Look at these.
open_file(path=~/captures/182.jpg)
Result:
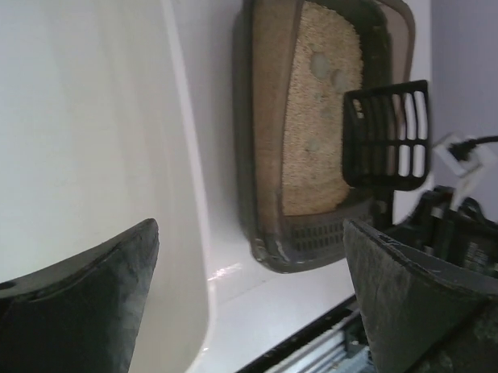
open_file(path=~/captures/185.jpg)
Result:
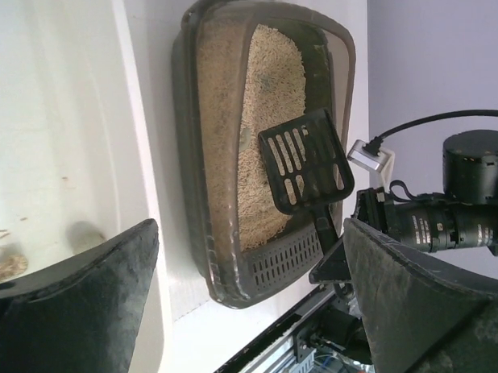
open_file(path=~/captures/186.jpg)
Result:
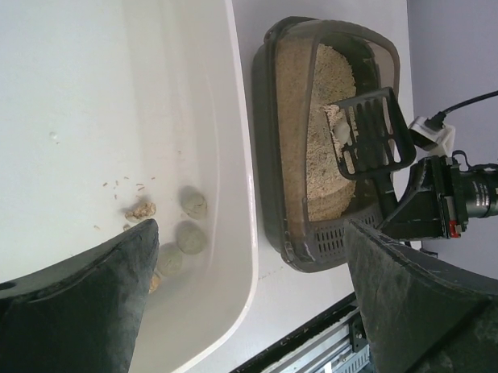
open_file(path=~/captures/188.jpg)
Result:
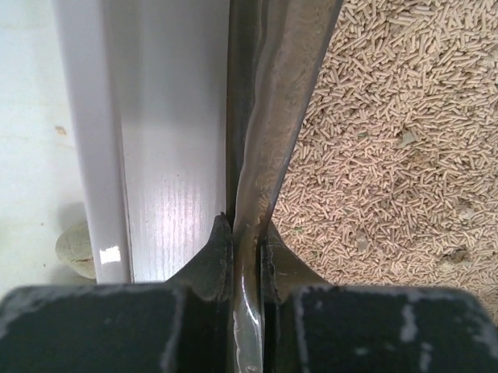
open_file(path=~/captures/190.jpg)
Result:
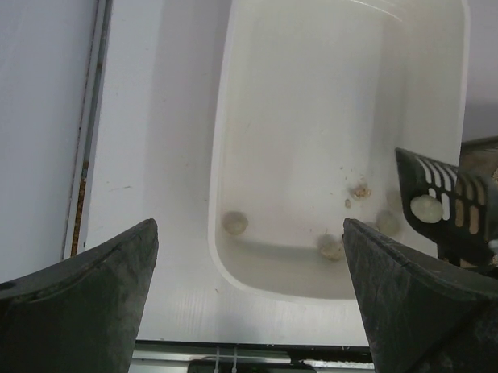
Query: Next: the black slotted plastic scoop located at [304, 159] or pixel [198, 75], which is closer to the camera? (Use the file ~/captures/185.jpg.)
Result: Of the black slotted plastic scoop located at [304, 159] and pixel [198, 75], the shallower in depth is pixel [198, 75].
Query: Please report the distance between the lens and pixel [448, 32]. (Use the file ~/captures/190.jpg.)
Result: In camera coordinates, pixel [448, 32] has a depth of 454 mm.
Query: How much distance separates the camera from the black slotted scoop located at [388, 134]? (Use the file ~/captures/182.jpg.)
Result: The black slotted scoop located at [388, 134] appears at a camera distance of 375 mm.
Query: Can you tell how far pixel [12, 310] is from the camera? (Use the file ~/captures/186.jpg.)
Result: The scene depth at pixel [12, 310] is 61 mm.
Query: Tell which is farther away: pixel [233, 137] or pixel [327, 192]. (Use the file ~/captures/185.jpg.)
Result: Of pixel [233, 137] and pixel [327, 192], the more remote from the camera is pixel [327, 192].
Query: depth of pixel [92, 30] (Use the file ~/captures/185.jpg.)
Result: The estimated depth of pixel [92, 30] from the camera is 232 mm.
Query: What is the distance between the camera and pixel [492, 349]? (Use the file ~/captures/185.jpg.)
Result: The depth of pixel [492, 349] is 58 mm.
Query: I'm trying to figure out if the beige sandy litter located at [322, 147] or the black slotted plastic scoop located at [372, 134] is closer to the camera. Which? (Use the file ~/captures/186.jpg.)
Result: Of the beige sandy litter located at [322, 147] and the black slotted plastic scoop located at [372, 134], the shallower in depth is the black slotted plastic scoop.
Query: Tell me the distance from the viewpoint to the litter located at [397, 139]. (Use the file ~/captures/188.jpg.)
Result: The litter located at [397, 139] appears at a camera distance of 161 mm.
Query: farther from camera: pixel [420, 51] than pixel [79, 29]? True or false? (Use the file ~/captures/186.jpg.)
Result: True
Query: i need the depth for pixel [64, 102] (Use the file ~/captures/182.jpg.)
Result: The distance between the camera and pixel [64, 102] comes out to 286 mm.
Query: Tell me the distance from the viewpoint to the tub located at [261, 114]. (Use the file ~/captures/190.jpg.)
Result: The distance between the lens and the tub located at [261, 114] is 471 mm.
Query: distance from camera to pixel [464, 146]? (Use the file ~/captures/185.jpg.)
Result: The depth of pixel [464, 146] is 291 mm.
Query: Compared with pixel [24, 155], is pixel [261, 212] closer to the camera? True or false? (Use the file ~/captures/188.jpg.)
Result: True
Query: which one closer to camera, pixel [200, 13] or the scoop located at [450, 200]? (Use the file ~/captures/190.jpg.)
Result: Of pixel [200, 13] and the scoop located at [450, 200], nearest the camera position is the scoop located at [450, 200].
